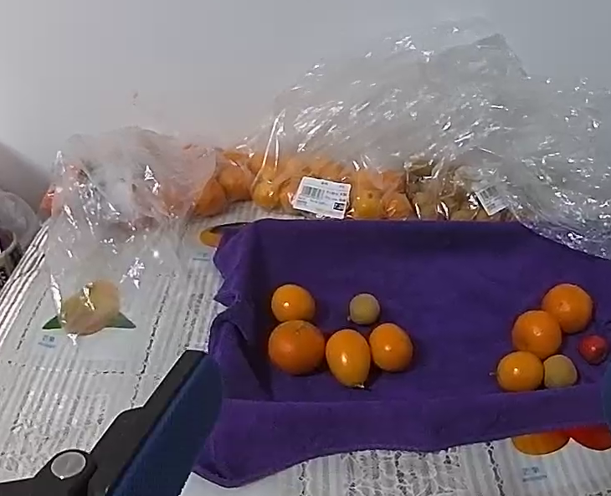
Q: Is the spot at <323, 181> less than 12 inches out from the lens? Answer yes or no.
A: no
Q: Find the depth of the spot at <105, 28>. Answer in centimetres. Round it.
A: 56 centimetres
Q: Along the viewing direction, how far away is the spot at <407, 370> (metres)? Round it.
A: 0.37 metres
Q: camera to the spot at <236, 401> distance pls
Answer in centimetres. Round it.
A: 31 centimetres
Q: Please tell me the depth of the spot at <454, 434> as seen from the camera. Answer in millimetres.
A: 312 millimetres
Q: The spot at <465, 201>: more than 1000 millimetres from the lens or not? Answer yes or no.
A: no
